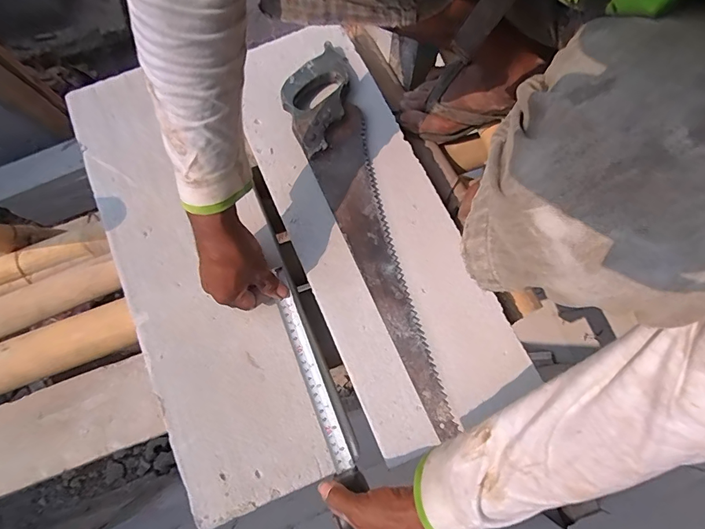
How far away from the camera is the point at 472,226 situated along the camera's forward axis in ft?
0.903

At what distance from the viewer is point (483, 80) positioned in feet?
1.782

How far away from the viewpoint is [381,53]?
697 millimetres

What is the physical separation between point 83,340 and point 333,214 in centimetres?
40.9

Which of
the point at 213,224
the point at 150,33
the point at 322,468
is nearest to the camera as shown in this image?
the point at 150,33

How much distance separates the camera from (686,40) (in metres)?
0.165

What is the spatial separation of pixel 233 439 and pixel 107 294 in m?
0.325

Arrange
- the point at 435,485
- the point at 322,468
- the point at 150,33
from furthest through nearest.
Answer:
the point at 322,468 → the point at 435,485 → the point at 150,33

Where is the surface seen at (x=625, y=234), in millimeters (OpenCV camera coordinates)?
(107, -12, 164)

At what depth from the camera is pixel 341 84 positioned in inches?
22.65

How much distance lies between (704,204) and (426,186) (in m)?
0.412

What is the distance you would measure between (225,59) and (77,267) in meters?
0.467

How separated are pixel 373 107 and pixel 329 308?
0.291m

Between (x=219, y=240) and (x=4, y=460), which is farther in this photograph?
(x=4, y=460)

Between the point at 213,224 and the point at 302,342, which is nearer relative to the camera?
the point at 213,224

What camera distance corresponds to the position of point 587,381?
281 millimetres

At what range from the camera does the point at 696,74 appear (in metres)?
0.152

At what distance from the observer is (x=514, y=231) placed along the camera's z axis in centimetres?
20.6

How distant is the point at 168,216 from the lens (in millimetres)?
562

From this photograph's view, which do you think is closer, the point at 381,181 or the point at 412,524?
the point at 412,524

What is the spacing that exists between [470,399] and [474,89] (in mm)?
396

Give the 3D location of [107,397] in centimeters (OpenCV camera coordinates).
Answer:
(-34.6, 18.8, 59.2)

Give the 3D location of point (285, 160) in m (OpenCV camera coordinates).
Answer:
(-0.093, -0.143, 0.574)
